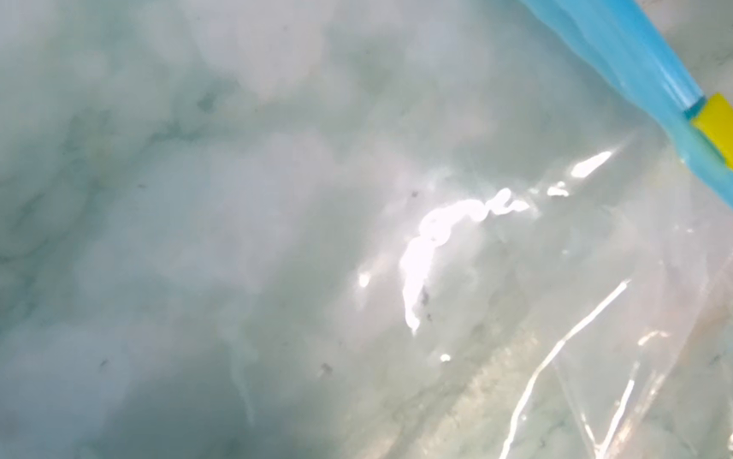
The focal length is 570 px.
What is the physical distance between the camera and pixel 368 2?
0.360 feet

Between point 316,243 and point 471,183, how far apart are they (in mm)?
35

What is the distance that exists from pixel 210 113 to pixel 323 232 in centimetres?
2.9

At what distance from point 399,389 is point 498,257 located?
0.03m

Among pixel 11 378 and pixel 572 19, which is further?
pixel 572 19

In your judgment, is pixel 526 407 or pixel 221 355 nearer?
pixel 221 355

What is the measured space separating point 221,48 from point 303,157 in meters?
0.02

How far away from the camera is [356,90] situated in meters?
0.11

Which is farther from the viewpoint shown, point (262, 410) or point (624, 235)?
point (624, 235)

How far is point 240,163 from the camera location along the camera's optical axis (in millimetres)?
106

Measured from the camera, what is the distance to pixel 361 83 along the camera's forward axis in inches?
4.36

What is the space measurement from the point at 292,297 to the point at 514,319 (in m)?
0.05

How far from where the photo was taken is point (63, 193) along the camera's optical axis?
9.8 centimetres

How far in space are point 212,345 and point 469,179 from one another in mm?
60

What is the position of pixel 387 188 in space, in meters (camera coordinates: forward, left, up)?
(0.114, -0.005, 0.008)

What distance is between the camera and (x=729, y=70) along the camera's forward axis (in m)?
0.14

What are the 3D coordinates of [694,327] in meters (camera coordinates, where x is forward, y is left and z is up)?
(0.140, -0.081, -0.022)

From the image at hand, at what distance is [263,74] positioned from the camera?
0.11 meters

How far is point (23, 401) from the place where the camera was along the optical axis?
9.9 centimetres

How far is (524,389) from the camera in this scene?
128 millimetres

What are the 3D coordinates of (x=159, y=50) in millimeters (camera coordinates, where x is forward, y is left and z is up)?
(100, 36, 29)
